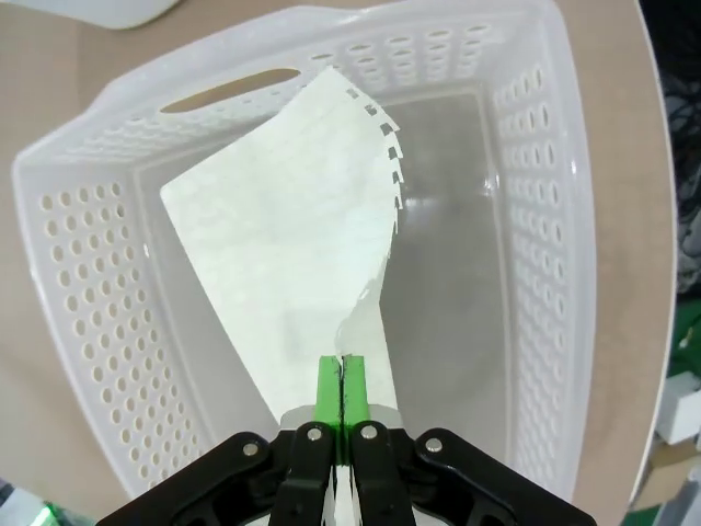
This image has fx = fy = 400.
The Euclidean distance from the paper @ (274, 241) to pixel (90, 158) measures 10 cm.
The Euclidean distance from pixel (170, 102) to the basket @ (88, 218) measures 8 cm.
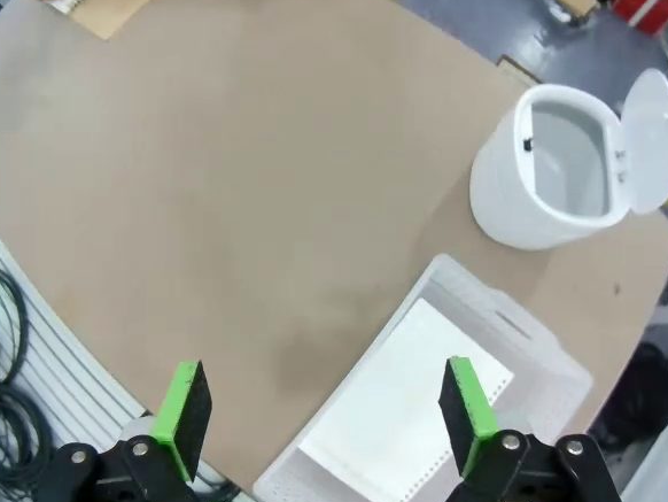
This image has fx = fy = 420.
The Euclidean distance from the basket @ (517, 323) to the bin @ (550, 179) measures 18 cm.
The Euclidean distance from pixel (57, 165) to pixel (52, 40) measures 24 cm.
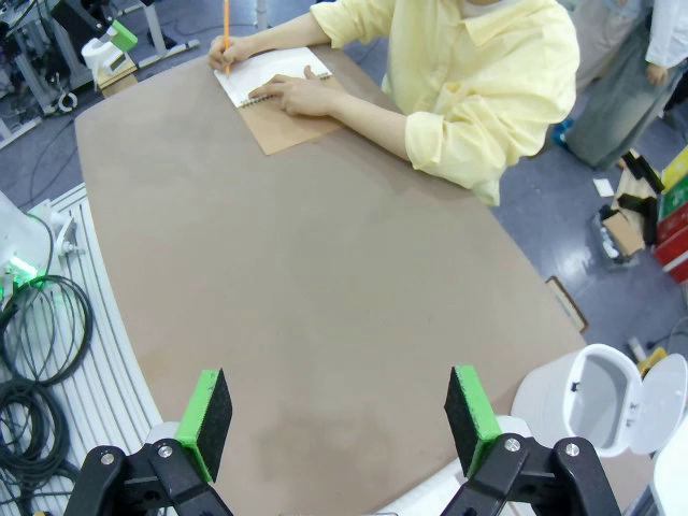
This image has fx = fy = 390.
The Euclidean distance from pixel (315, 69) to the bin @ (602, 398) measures 79 cm.
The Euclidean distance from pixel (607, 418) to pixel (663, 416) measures 13 cm.
